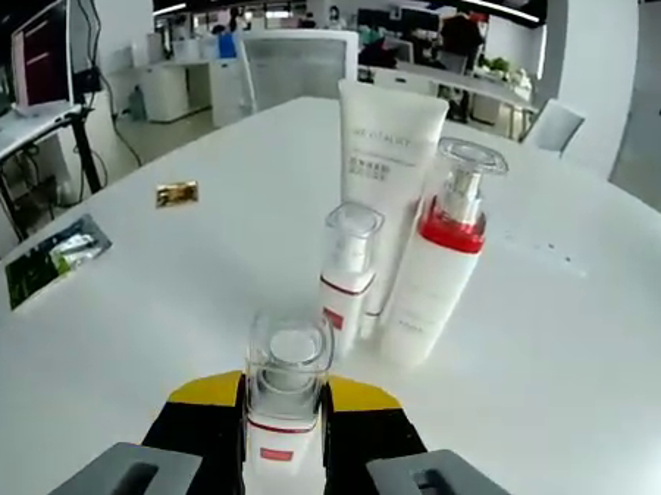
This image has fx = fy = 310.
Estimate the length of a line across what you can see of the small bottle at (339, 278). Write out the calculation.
True size ≈ 2.9 cm
Opposite edges: (321, 276), (370, 284)
Apparent size = √((370 - 321)² + (284 - 276)²) = 50 px
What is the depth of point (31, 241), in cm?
34.3
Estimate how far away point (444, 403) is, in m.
0.18
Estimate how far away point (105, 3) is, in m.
2.69
